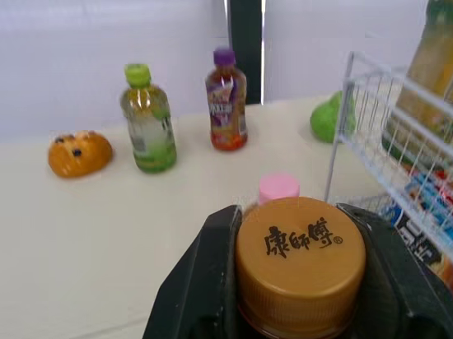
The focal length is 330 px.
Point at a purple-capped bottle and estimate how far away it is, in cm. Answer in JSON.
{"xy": [225, 100], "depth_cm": 47.8}
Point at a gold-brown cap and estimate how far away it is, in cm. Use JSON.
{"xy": [300, 261], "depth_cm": 6.9}
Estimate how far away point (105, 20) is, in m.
0.623
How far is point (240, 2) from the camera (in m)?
0.653
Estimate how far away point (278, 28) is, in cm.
72.6
